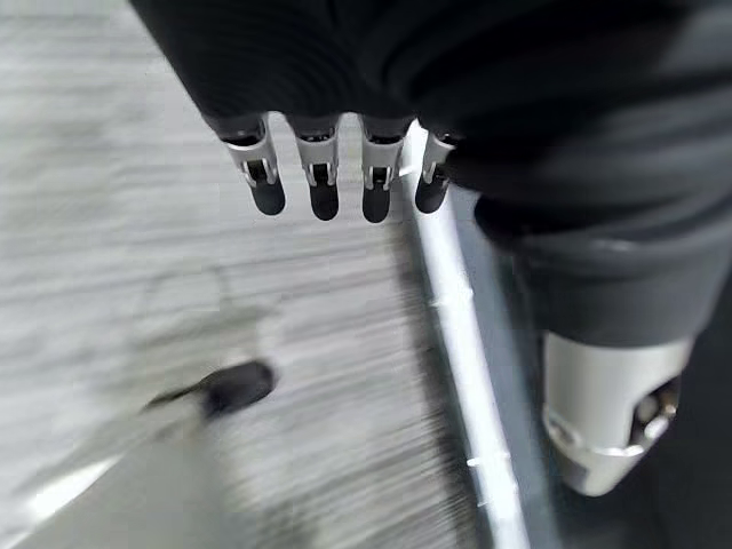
What depth does the camera see pixel [54, 356] at? A rough figure will do.
Answer:
0.49 m
Pixel [297, 398] — depth? A rough figure will do.
Answer:
0.60 m
What's the depth of pixel [181, 203] in this frame? A rough figure will do.
Answer:
0.58 m
